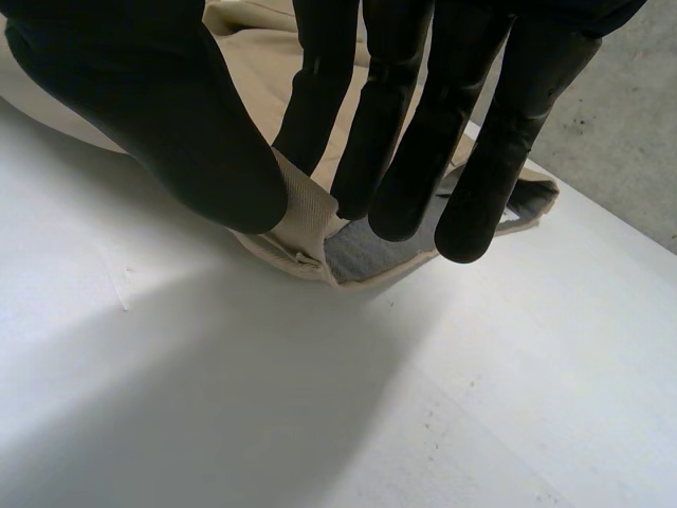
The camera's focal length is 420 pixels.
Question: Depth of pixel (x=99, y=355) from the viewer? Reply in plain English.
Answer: Roughly 12.0 cm from the viewpoint.

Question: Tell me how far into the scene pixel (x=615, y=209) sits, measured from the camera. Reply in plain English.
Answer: I'd say 58.2 cm.

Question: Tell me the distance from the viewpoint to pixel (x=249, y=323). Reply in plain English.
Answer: Approximately 15.0 cm.

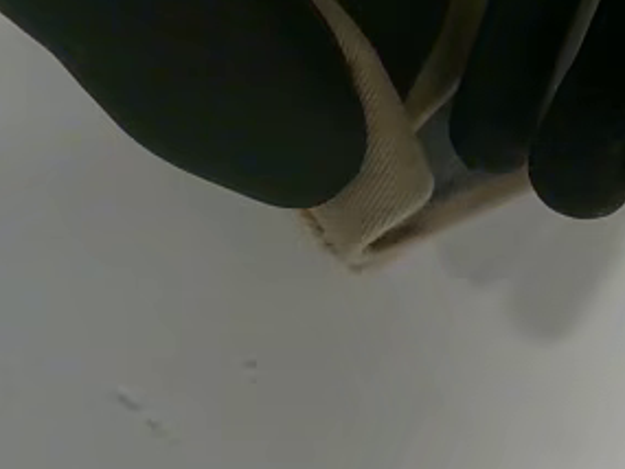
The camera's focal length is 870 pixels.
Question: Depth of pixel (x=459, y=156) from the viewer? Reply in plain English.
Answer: Roughly 13.9 cm from the viewpoint.

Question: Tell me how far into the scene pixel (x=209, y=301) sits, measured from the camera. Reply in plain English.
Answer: I'd say 12.4 cm.

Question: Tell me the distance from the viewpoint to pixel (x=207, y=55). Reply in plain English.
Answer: Approximately 7.6 cm.

